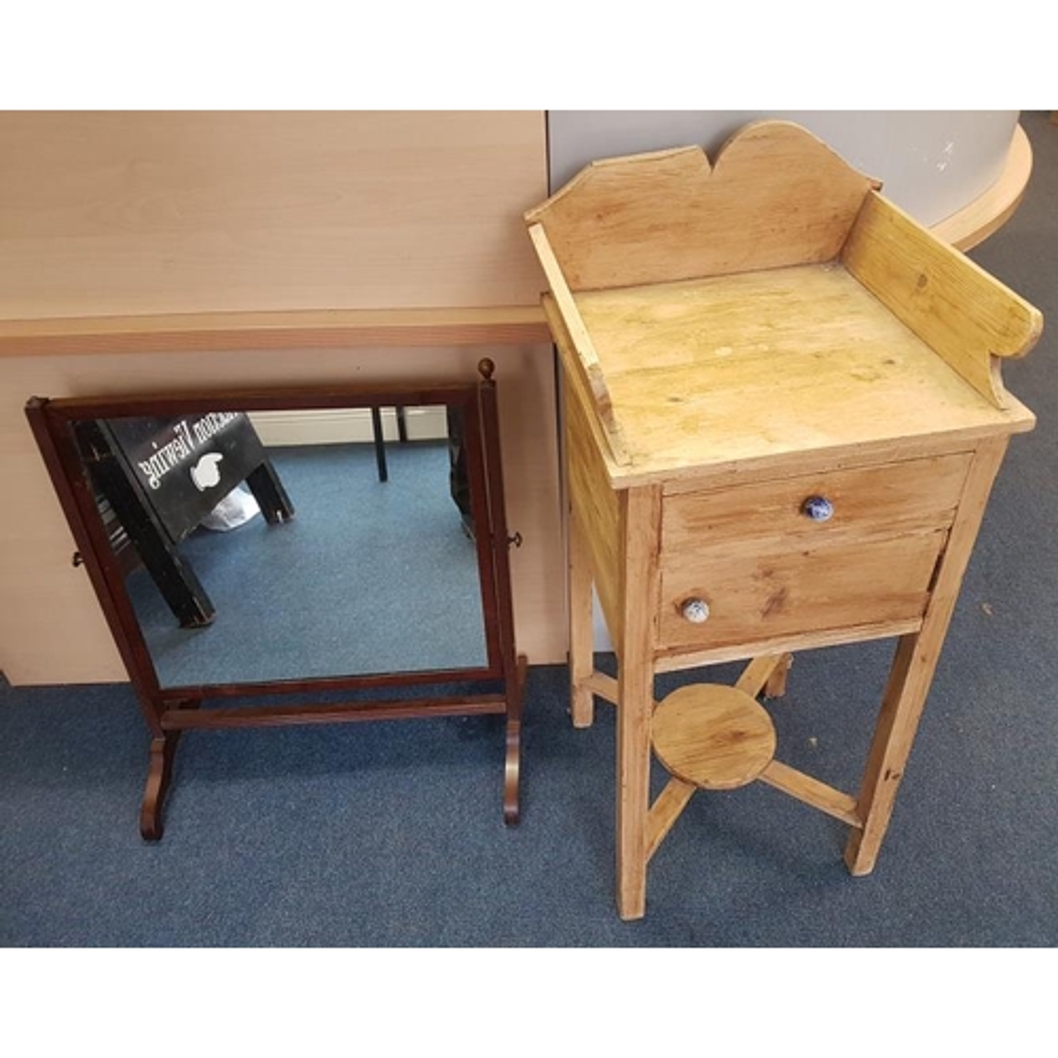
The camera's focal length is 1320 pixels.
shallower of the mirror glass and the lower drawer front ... lower drawer front
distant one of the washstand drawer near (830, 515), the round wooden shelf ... round wooden shelf
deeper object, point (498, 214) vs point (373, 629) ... point (373, 629)
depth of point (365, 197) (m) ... 1.5
